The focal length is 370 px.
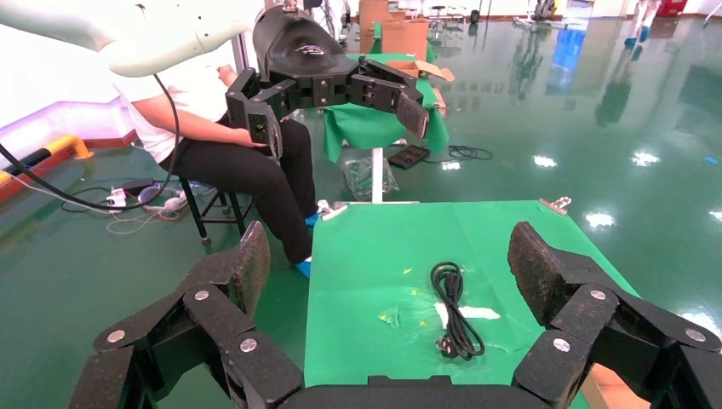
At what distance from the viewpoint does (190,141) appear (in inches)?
38.92

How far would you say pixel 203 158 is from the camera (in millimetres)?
999

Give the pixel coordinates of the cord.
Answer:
[458, 319]

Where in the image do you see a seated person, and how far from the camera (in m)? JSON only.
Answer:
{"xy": [230, 153], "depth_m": 1.008}

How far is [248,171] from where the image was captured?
3.379 feet
